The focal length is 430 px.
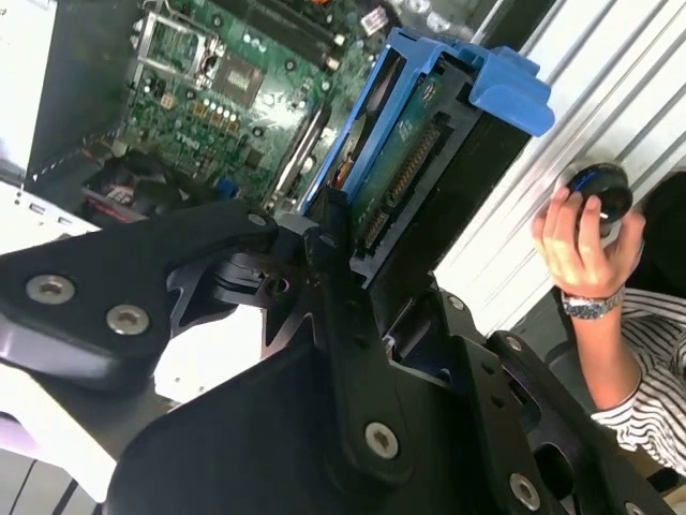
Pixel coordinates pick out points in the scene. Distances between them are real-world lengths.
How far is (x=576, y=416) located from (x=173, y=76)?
1.438 feet

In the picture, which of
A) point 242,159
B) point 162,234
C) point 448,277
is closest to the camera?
point 162,234

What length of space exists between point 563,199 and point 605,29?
6.40 inches

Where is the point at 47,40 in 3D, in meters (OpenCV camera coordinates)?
(-0.191, -0.140, 0.273)

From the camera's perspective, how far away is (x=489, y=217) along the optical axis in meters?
0.503

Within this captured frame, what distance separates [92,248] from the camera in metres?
0.077

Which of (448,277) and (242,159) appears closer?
(242,159)

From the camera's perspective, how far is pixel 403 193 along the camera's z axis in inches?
4.55

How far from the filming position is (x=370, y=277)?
12.9 centimetres

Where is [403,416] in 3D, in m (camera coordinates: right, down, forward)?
(0.010, 0.026, 0.069)

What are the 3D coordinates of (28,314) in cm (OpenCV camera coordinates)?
(-4.5, 0.9, 6.0)

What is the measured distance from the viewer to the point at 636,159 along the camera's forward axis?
0.457 metres

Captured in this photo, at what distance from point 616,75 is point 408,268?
0.425 meters

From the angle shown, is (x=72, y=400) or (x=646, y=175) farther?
(x=646, y=175)

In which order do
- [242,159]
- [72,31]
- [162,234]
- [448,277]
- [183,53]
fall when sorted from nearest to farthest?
[162,234] → [72,31] → [183,53] → [242,159] → [448,277]

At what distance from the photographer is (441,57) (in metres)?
0.115

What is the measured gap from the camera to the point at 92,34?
31.6 cm

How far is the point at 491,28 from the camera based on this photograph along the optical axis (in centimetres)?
24.8

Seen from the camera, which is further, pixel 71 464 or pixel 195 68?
pixel 195 68

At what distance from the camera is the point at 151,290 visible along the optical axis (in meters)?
0.075

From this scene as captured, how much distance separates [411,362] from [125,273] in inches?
3.11

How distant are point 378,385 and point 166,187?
0.366m

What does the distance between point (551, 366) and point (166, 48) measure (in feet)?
2.220
